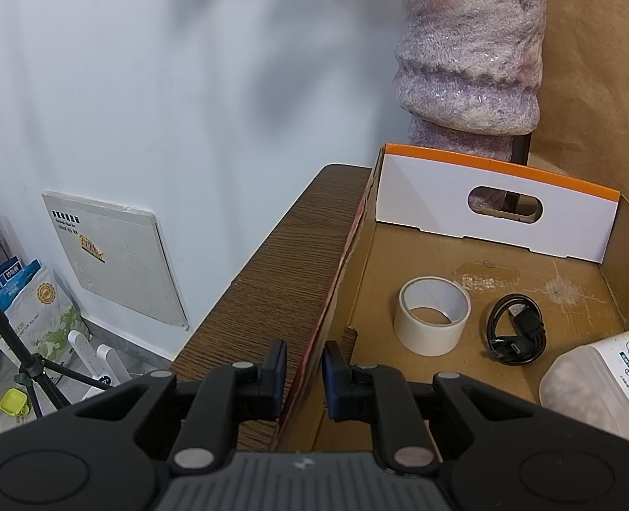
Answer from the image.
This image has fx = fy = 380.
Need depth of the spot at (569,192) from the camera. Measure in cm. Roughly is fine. about 27cm
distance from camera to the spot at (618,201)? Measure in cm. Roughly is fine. about 25cm
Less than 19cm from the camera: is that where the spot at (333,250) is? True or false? false
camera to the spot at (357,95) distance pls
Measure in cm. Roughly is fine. about 42cm
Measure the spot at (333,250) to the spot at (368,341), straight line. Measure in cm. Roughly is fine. about 8cm
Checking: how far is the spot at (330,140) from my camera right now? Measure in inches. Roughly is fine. about 18in
